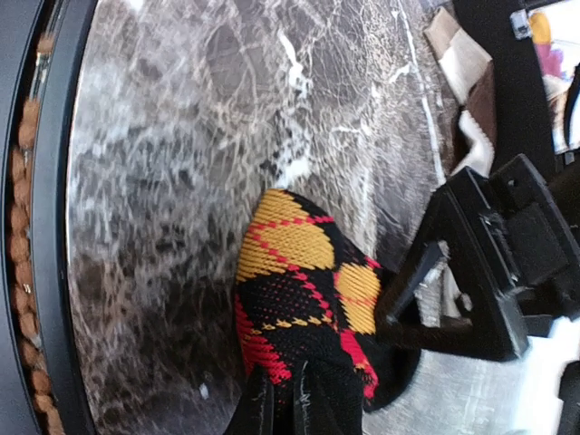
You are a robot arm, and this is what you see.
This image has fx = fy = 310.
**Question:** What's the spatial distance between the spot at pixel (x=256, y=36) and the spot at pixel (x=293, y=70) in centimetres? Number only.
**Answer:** 2.1

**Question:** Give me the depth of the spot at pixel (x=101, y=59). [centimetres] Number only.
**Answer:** 8.0

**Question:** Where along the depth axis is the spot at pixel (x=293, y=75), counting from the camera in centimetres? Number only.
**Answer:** 12.3

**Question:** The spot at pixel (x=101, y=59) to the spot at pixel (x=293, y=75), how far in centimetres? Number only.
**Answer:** 7.7

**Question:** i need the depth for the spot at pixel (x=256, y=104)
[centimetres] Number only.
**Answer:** 11.3

